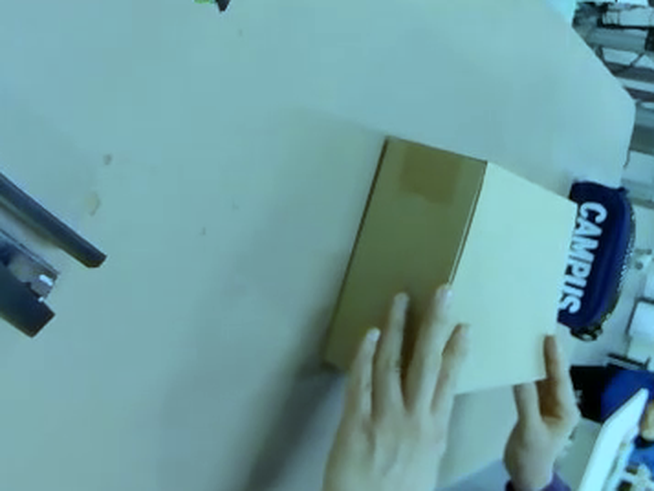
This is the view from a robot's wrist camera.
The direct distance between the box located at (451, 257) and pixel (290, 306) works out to 12.1 centimetres.
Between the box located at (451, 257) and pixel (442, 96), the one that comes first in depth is the box located at (451, 257).
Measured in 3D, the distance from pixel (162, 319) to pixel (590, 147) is 74.1 centimetres.
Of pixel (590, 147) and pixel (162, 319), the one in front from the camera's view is pixel (162, 319).
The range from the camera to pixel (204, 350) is 41.6 centimetres.
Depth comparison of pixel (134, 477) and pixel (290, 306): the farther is pixel (290, 306).
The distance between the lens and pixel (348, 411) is 43.3 centimetres.
